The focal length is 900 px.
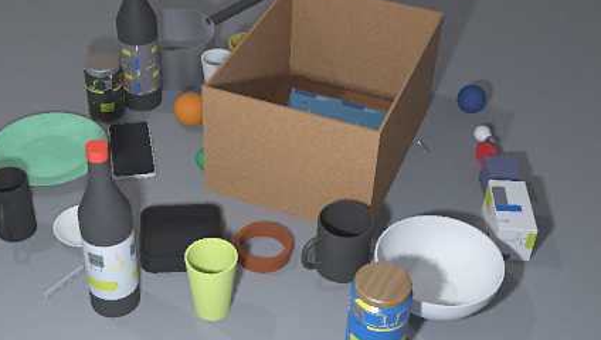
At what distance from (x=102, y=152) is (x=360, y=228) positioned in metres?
0.465

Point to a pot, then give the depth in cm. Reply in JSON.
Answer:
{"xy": [192, 34], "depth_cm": 191.6}

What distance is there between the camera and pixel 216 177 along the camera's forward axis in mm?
1559

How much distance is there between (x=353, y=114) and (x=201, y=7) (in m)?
0.621

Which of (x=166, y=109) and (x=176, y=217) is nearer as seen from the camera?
(x=176, y=217)

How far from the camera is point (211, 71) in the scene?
175.4cm

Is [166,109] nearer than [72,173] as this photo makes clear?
No

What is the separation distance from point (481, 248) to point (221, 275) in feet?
1.391

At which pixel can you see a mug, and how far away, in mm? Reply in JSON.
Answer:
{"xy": [339, 251], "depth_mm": 1386}

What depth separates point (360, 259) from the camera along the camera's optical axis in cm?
140.9

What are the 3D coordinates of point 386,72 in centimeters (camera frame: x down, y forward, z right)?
(-19.1, 178.2, 16.9)

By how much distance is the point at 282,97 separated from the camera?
5.950 ft

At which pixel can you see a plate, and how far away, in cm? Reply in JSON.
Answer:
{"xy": [46, 146], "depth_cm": 165.5}

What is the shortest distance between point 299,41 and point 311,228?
0.459 metres

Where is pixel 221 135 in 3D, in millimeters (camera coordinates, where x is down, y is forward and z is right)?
(-58, 1494, -131)

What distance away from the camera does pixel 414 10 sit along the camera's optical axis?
66.08 inches

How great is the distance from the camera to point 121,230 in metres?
1.250

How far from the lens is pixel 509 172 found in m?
1.581

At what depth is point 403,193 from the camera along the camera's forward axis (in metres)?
1.606

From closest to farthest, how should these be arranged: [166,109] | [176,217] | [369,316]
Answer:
[369,316] → [176,217] → [166,109]
